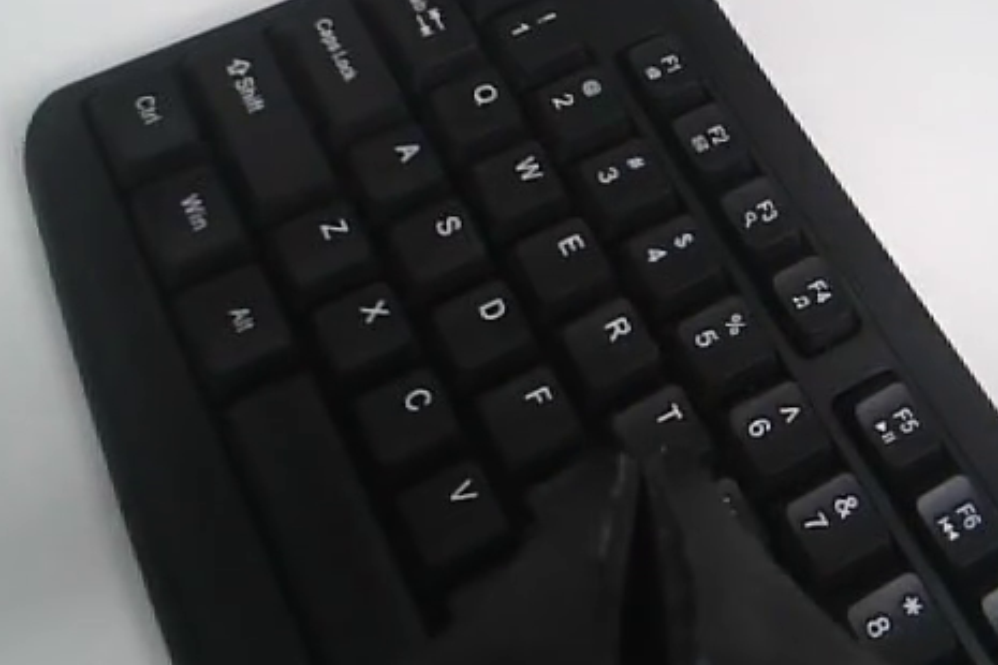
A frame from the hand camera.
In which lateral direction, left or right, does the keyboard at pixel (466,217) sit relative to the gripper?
Left
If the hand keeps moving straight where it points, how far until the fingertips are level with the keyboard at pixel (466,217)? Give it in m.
0.092 m
